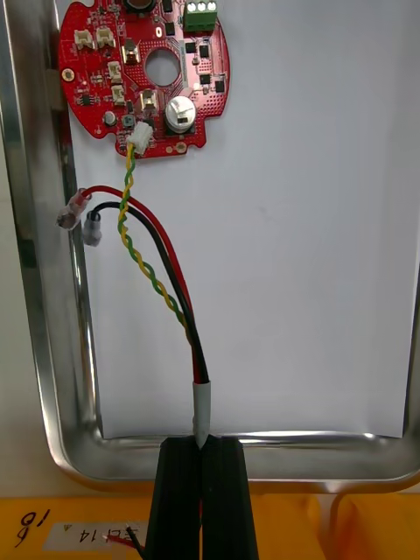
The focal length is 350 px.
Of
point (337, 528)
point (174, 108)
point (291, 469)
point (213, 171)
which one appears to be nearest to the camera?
point (174, 108)

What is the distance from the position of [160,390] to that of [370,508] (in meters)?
0.177

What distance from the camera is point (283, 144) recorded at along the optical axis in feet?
0.654

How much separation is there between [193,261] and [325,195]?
3.48 inches

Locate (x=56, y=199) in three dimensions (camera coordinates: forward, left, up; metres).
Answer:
(0.198, 0.084, 0.046)

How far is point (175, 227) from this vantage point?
212mm

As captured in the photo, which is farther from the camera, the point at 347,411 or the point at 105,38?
the point at 347,411

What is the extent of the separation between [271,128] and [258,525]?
0.852 feet

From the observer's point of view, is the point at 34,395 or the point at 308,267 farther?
the point at 34,395

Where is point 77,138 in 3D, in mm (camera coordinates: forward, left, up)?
(201, 73, 83)

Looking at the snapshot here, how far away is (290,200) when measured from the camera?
0.207 metres

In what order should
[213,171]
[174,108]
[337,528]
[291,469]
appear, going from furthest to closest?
[337,528] > [291,469] > [213,171] > [174,108]

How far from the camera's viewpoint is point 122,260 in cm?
21.8

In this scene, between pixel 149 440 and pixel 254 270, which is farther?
pixel 149 440

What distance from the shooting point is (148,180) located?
0.205 meters

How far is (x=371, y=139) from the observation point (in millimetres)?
198

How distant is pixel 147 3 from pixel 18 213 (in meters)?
0.127

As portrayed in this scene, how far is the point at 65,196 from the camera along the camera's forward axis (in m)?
0.205

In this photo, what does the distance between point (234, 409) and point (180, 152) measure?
17.5 centimetres

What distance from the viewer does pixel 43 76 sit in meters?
0.181

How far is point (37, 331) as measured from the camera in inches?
7.85

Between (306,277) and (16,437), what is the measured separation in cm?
23.9

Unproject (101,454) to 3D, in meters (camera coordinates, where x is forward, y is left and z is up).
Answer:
(0.240, 0.070, -0.122)
